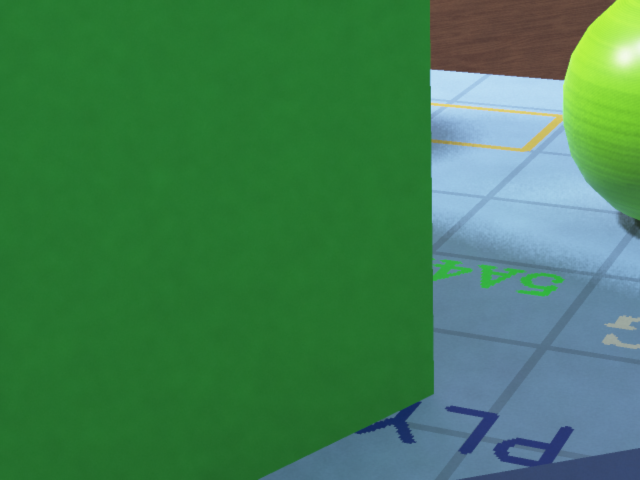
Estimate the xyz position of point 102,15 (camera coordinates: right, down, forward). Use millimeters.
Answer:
(-37, -38, 261)

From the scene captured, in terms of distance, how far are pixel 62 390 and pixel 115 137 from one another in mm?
47

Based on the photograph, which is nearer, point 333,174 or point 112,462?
point 112,462

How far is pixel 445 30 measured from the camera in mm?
3496

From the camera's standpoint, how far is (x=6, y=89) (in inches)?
9.92

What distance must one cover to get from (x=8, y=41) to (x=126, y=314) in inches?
2.27

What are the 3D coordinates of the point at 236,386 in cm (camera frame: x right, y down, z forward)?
(-1.7, 2.9, 30.5)

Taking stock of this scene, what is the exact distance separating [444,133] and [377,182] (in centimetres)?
22.1

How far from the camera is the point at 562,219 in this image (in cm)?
45.2

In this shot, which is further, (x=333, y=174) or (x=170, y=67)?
(x=333, y=174)

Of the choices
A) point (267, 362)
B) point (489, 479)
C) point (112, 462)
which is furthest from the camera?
point (267, 362)

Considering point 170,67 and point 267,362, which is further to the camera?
point 267,362

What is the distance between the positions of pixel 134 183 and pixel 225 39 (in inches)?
1.25

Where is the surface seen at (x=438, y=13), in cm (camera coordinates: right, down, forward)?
(26.9, -51.5, 347.5)

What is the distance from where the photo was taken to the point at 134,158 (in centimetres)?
27.4

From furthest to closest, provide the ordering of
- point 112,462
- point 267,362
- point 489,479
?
point 267,362 → point 112,462 → point 489,479

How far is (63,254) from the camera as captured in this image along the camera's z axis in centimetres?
26.8

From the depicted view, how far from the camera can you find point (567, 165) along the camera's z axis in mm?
499

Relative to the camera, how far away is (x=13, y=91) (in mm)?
253

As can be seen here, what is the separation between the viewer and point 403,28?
31.3 cm

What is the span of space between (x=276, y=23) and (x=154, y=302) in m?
0.057

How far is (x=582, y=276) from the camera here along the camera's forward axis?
411mm
